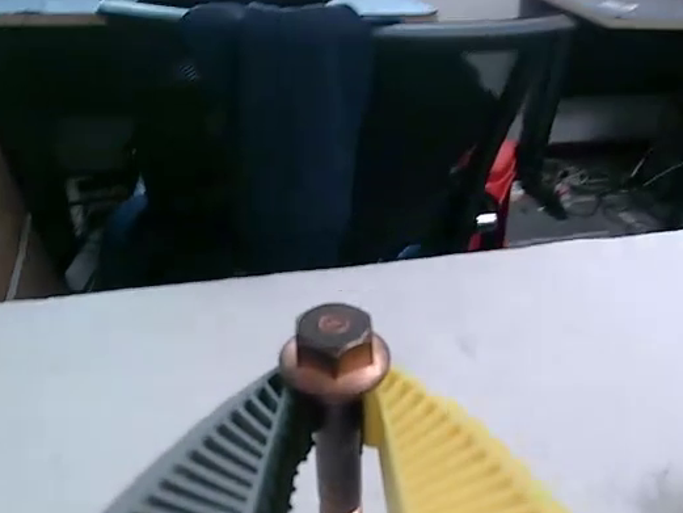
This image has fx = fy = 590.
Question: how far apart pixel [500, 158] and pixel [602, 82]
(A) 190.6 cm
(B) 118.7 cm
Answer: (B)

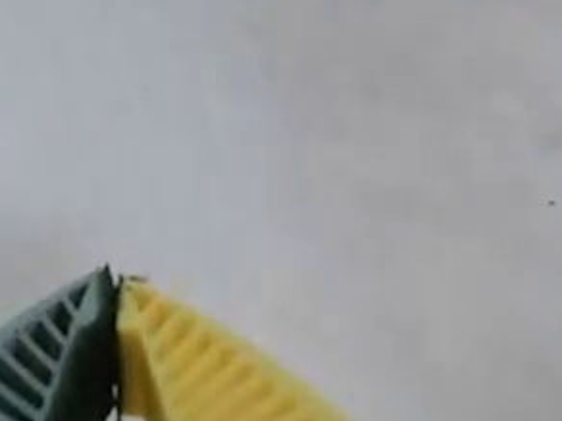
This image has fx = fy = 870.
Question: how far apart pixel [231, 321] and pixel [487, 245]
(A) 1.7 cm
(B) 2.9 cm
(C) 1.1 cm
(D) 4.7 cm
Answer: (D)

